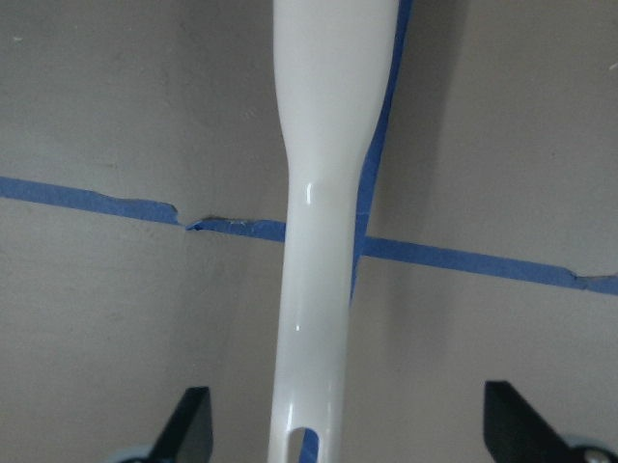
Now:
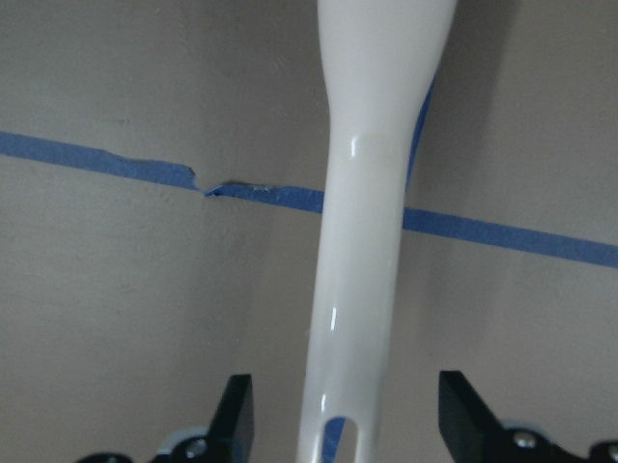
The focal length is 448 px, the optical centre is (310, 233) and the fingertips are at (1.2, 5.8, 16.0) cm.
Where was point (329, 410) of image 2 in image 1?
[293, 422]
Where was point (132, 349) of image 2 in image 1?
[122, 373]
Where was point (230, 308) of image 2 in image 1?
[212, 331]
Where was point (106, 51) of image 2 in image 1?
[96, 105]
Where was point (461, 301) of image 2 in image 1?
[422, 320]
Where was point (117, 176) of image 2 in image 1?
[106, 214]
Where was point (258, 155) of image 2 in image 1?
[234, 193]
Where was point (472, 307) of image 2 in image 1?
[433, 325]
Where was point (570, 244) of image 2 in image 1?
[517, 266]
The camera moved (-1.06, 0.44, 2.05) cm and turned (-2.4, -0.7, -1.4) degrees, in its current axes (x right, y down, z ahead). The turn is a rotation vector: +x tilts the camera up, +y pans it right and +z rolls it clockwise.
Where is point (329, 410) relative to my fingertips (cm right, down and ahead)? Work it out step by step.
Same point in image 1: (293, 422)
Lens distortion: small
Corrected for the turn = (293, 422) rotated by (2.4, 0.7, 1.4) degrees = (294, 400)
Shift in x = 294 - 329 = -35 px
Pixels from centre = 294 - 310 = -16 px
Depth = (focal length * move right - pixels from centre * move ahead) / shift = (448 * (-1.06) - (-16) * 2.05) / (-35) = (-474.88 - (-32.8)) / (-35) = -442.08 / (-35) = 12.6 cm
Right of the camera = (x - centre x) * depth / focal length = (329 - 310) * 12.6 / 448 = 0.5 cm
Down from the camera = (y - centre y) * depth / focal length = (410 - 233) * 12.6 / 448 = 5.0 cm
Offset = (right, down, depth) - fingertips = (0.5, 5.0, 12.6) - (1.2, 5.8, 16.0) = (-0.7, -0.8, -3.4) cm
Would the fingertips close on that exact spot? maybe
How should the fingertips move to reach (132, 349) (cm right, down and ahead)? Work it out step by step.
Same point in image 1: (122, 373)
Lens distortion: small
Corrected for the turn = (122, 373) rotated by (2.4, 0.7, 1.4) degrees = (128, 348)
Shift in x = 128 - 132 = -4 px, too small to triangulate
Estimated depth ≈ 22.2 cm
Right of the camera = (x - centre x) * depth / focal length = (132 - 310) * 22.2 / 448 = -8.8 cm
Down from the camera = (y - centre y) * depth / focal length = (349 - 233) * 22.2 / 448 = 5.7 cm
Offset = (right, down, depth) - fingertips = (-8.8, 5.7, 22.2) - (1.2, 5.8, 16.0) = (-10.0, -0.1, 6.2) cm
Would the fingertips close on that exact spot? no
